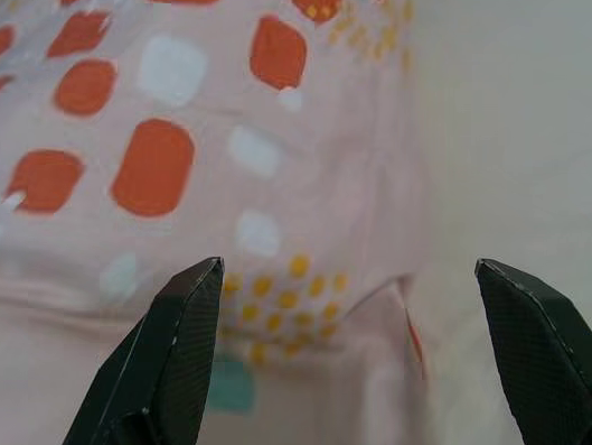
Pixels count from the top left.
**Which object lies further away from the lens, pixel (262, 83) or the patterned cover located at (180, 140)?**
Pixel (262, 83) is the more distant one.

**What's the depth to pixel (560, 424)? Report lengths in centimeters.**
The camera is 7.6 centimeters from pixel (560, 424).

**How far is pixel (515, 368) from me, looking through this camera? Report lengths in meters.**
It's 0.093 meters away.

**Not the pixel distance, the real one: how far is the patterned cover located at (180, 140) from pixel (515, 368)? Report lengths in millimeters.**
My estimate is 121 millimeters.

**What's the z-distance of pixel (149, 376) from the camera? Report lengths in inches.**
I'd say 2.9 inches.

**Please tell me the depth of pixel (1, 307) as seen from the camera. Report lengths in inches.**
Pixel (1, 307) sits about 5.0 inches away.

